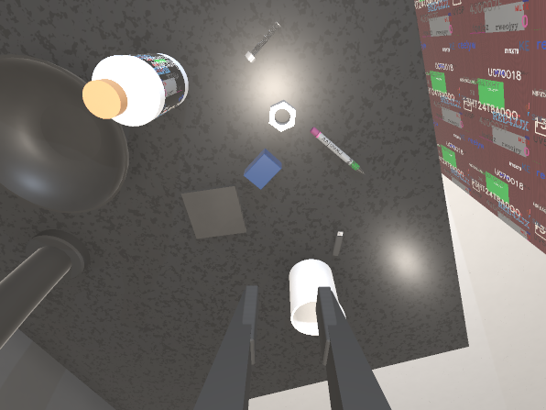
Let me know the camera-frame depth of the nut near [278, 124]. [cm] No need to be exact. By my estimate, the nut near [278, 124] is 38 cm from the camera.
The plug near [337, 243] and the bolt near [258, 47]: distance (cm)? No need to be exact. Measured in 3D, the distance from the plug near [337, 243] to the bolt near [258, 47] is 30 cm.
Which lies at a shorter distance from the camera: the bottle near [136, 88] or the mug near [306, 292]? Between the bottle near [136, 88] and the mug near [306, 292], the one more in the foreground is the bottle.
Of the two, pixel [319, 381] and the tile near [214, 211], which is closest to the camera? From the camera's viewpoint, the closer of pixel [319, 381] and the tile near [214, 211] is the tile near [214, 211].
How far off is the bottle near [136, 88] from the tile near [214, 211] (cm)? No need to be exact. Measured in 3D, the distance from the tile near [214, 211] to the bottle near [136, 88] is 22 cm.
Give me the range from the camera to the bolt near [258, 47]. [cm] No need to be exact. The bolt near [258, 47] appears at a camera distance of 34 cm.
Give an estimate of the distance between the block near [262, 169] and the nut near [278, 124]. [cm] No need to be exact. The direct distance between the block near [262, 169] and the nut near [278, 124] works out to 6 cm.
